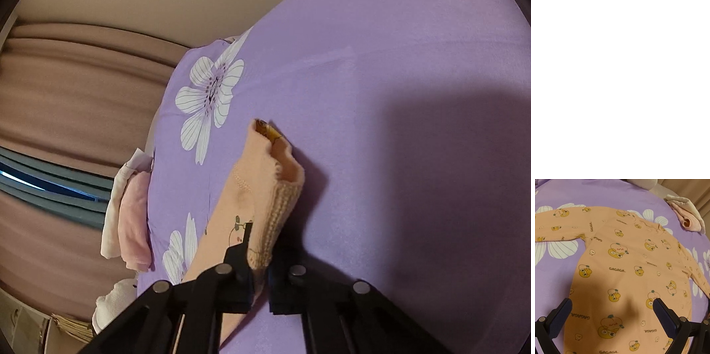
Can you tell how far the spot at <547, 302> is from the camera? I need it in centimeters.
Roughly 11.8 cm
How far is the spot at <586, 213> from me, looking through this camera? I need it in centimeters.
Roughly 22.8 cm
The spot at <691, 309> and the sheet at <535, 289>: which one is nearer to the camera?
The sheet at <535, 289>
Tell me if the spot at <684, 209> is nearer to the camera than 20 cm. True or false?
False
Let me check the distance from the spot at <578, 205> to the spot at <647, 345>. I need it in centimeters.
Roughly 42.8 cm
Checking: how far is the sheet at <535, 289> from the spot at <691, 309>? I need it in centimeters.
Roughly 42.4 cm
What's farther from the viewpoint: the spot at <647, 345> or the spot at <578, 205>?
The spot at <578, 205>
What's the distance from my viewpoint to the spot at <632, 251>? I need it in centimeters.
Roughly 23.1 cm
